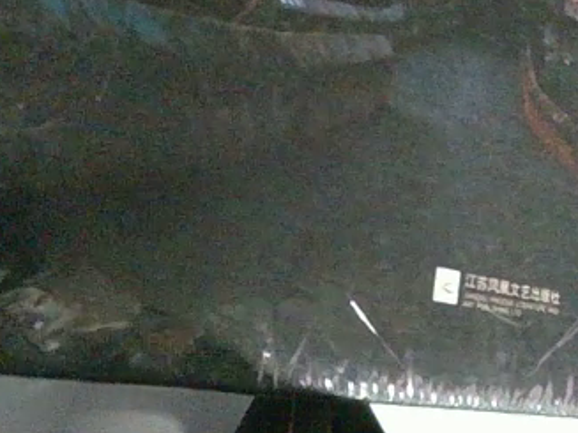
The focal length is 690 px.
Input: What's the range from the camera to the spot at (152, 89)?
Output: 94 millimeters or so.
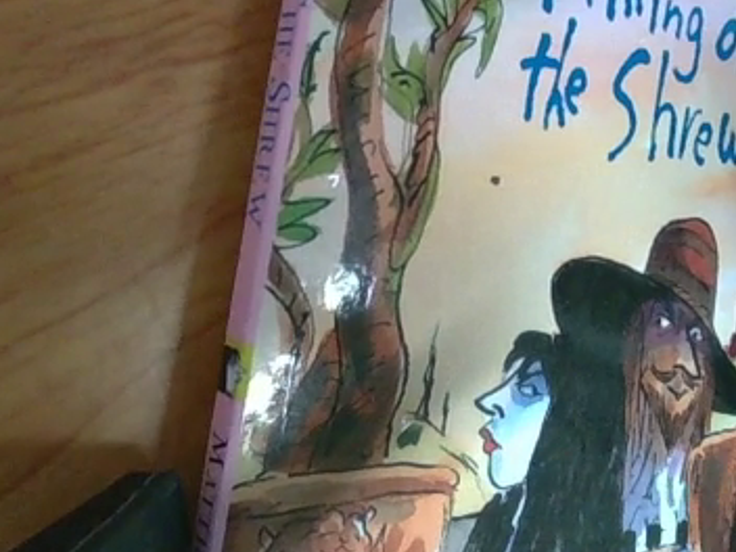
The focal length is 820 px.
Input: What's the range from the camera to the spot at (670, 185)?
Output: 127 millimeters or so.
